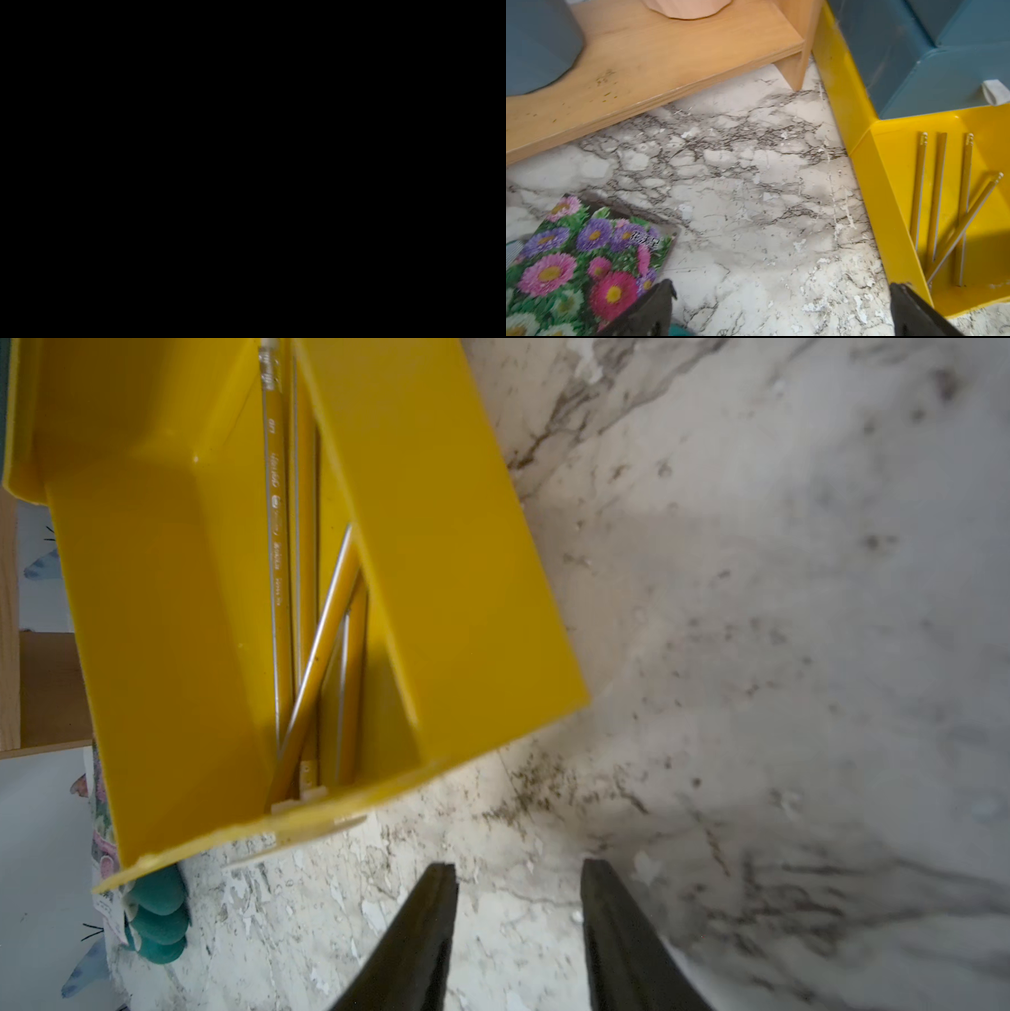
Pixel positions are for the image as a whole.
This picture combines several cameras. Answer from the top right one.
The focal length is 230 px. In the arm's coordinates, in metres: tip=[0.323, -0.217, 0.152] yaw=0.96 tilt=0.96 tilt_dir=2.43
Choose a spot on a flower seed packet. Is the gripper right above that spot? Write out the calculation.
Flower seed packet: at (568, 268)
Going straight down, the gripper lands at: (760, 294)
Offset right in the picture ≈ -0.165 m
Offset up in the picture ≈ 0.019 m
Picture right, in the arm's axes = (cos(yaw), sin(yaw)) = (cos(0.96), sin(0.96)) = (0.574, 0.819)
Picture up, in the arm's axes = (-sin(yaw), cos(yaw)) = (-0.819, 0.574)
Move = offset right * picture right + offset up * picture up = -0.165 * (0.574, 0.819) + 0.019 * (-0.819, 0.574) = (-0.110, -0.124) m
Goal = tip + move = (0.323, -0.217) + (-0.110, -0.124) = (0.213, -0.341) m
Length of the move = sqrt((-0.110)^2 + (-0.124)^2) = 0.166 m
Lined up (within 0.02 m)? 0.166 >= 0.02, so no
